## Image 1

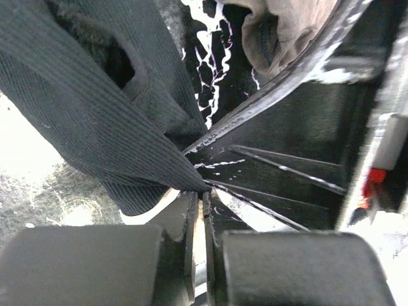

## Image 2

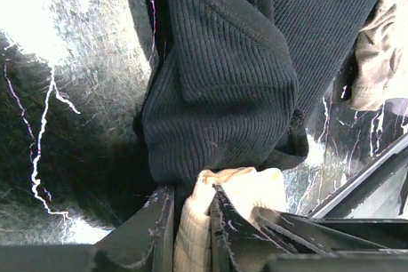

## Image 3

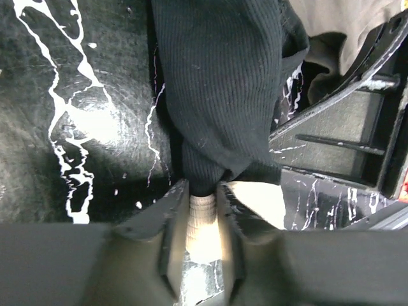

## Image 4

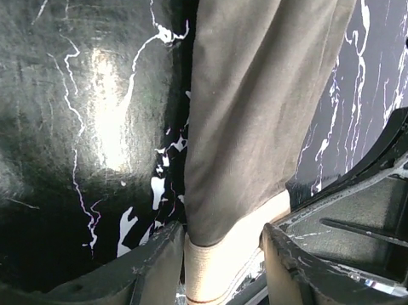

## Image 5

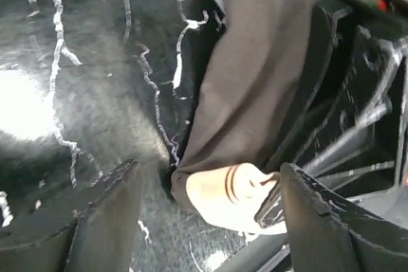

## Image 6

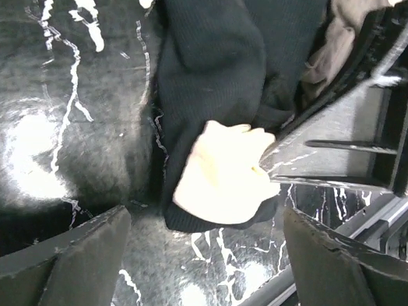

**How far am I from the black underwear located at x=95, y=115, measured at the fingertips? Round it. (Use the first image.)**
7 centimeters

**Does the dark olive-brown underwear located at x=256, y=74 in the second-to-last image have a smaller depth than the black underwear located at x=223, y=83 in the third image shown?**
no

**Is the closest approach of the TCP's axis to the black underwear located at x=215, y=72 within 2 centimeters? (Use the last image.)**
no

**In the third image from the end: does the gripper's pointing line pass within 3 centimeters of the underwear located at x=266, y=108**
no

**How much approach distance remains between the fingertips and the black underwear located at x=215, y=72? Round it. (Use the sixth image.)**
6 centimeters

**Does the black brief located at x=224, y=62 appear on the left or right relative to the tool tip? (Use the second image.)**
right

